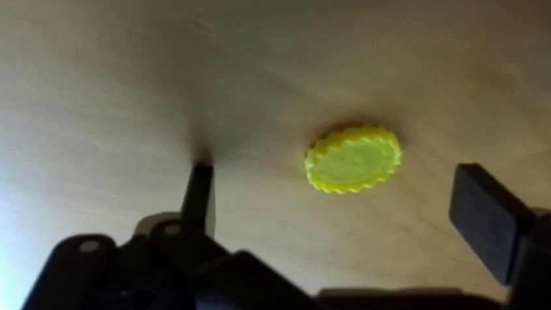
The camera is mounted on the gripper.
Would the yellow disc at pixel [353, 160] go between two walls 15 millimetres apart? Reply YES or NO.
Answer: NO
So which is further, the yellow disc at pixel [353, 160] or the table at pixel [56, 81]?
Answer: The yellow disc, I'd say.
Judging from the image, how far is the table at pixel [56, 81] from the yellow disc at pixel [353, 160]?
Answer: It comes to 90 millimetres.
